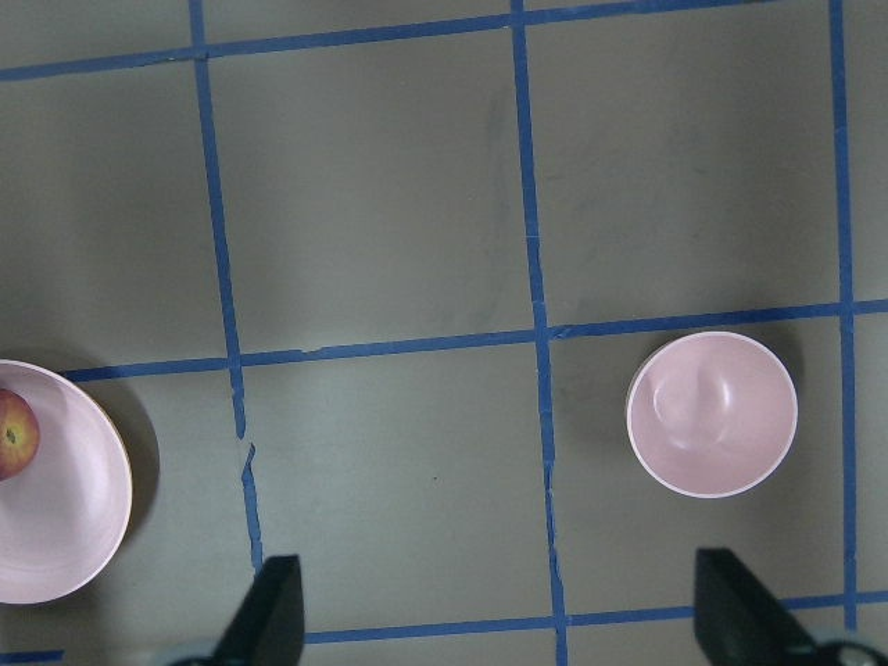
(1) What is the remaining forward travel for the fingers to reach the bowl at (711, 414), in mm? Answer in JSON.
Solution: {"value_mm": 343}
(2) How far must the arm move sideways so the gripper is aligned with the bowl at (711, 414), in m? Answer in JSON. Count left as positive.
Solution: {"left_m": -0.192}
